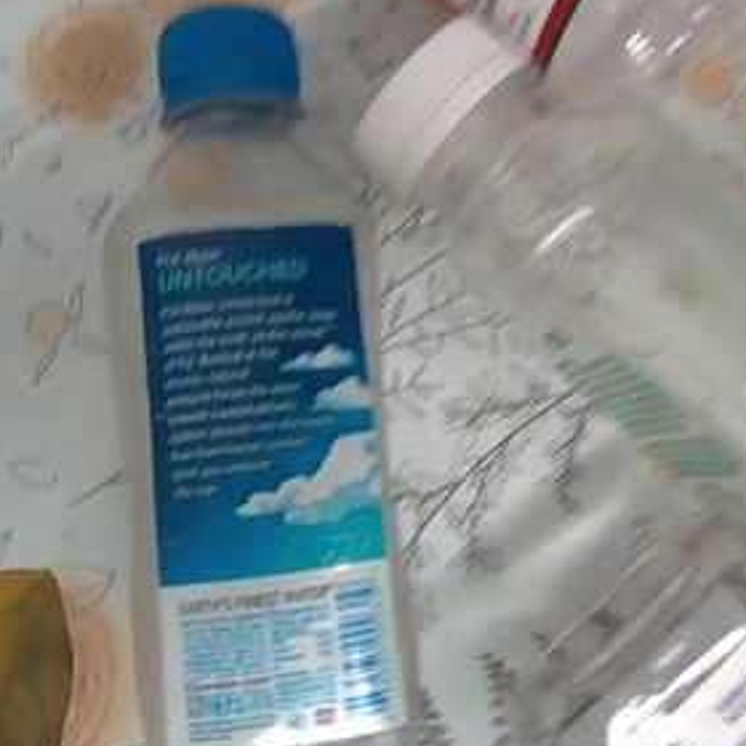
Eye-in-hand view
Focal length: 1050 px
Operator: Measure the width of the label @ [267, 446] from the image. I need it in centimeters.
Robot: About 4 centimeters.
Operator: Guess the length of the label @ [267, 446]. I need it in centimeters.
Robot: About 9 centimeters.
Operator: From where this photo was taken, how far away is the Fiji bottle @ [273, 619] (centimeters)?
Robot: About 18 centimeters.
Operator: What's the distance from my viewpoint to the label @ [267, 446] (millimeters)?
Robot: About 182 millimeters.
